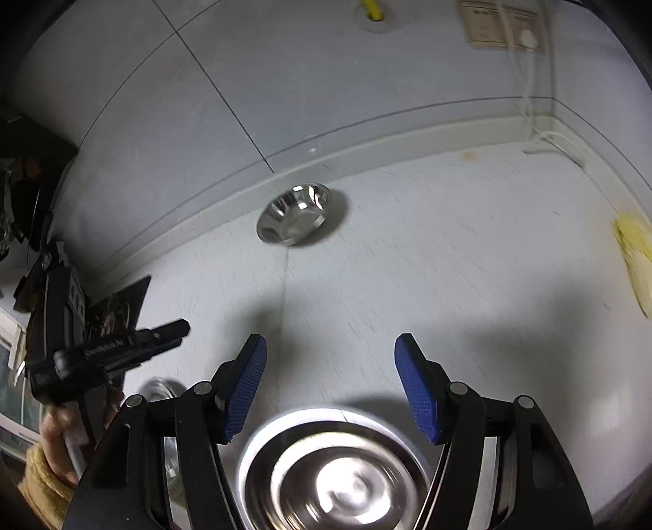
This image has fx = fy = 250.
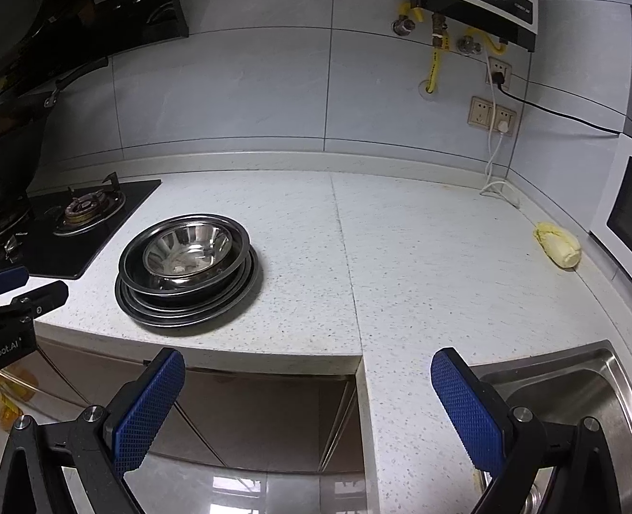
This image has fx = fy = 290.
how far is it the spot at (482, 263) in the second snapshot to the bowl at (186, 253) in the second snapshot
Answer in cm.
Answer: Estimated: 49 centimeters.
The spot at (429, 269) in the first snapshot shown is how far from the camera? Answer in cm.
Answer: Its depth is about 25 centimeters.
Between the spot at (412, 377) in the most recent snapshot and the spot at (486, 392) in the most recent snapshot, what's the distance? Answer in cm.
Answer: It comes to 23 centimeters.
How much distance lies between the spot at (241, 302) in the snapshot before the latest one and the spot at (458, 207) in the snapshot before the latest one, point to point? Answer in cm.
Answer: They're about 32 centimeters apart.
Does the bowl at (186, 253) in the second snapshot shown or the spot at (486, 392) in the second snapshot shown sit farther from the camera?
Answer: The bowl at (186, 253) in the second snapshot shown, it's more distant.
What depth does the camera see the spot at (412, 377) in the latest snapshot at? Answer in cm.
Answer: 28 centimeters from the camera.
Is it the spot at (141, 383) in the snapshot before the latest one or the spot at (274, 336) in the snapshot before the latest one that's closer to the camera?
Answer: The spot at (274, 336) in the snapshot before the latest one is nearer.
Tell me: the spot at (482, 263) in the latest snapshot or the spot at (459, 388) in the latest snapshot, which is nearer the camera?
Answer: Going with the spot at (459, 388) in the latest snapshot.
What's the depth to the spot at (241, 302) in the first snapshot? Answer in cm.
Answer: Somewhere near 34 centimeters.
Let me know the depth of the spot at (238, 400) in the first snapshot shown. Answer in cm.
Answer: Close to 8 centimeters.
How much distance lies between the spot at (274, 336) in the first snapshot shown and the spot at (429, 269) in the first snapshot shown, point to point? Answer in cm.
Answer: Somewhere around 19 centimeters.
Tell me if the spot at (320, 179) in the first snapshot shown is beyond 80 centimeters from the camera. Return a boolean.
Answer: false
